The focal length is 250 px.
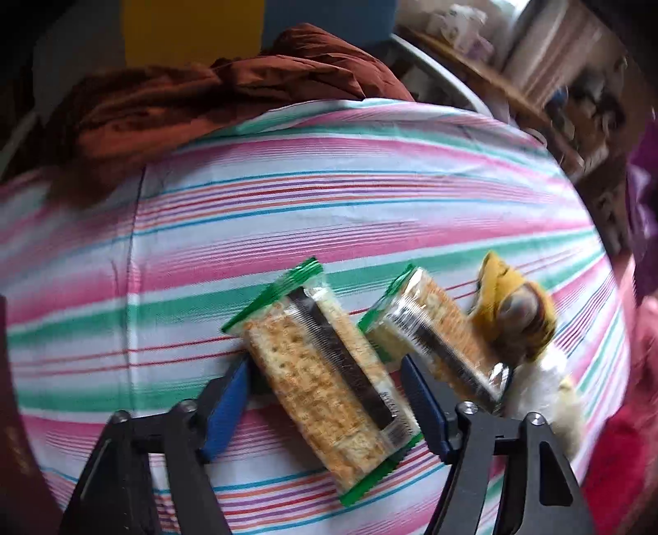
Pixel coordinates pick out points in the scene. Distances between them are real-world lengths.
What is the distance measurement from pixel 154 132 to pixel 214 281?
0.13 metres

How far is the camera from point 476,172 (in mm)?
229

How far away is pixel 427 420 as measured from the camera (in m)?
0.08

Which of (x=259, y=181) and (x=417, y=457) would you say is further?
(x=259, y=181)

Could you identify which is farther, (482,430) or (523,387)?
(523,387)

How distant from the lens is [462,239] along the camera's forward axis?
0.611ft

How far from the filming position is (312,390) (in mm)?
101

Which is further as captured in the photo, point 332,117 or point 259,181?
point 332,117

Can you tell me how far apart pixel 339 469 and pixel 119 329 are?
14.0 cm

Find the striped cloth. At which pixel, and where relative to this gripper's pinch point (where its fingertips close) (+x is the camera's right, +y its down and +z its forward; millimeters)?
[288,205], offset (-26, -90, 30)

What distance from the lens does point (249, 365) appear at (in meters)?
0.11

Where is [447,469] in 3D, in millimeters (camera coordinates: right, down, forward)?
(79, 120, 122)

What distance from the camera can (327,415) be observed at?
9.8 cm

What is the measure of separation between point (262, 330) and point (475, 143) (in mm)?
345

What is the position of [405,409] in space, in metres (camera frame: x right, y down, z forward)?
(0.035, 0.054, 0.100)

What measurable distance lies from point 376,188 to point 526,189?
261 mm

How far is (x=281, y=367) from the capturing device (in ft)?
0.34

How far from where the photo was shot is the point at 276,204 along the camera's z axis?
0.523 ft

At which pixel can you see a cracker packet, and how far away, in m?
[321, 382], 0.102 m
